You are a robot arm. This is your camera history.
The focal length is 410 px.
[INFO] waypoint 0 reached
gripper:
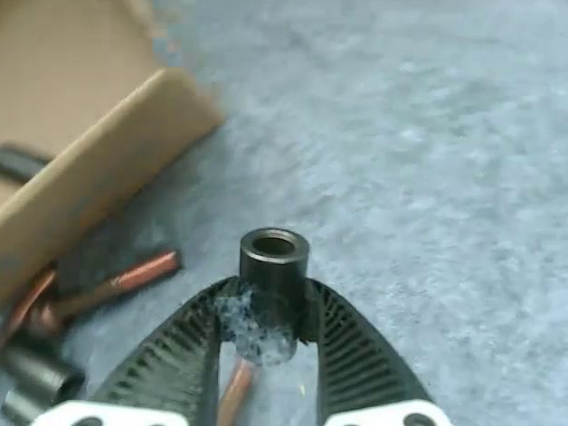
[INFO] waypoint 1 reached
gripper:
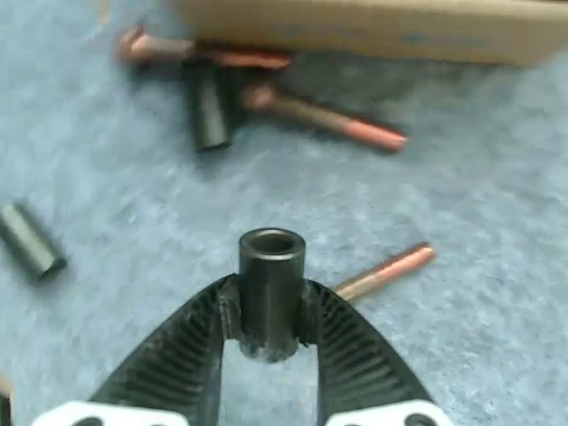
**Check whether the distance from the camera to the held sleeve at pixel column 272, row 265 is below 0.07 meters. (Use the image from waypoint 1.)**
no

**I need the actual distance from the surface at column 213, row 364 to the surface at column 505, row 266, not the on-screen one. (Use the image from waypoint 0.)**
around 0.118 meters

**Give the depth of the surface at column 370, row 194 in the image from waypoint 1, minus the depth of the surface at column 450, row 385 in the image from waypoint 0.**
0.027 meters

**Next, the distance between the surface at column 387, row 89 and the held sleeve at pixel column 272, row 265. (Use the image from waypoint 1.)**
around 0.115 meters

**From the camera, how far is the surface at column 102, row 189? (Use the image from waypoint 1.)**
around 0.196 meters

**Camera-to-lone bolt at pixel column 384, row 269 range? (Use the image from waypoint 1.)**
around 0.182 meters

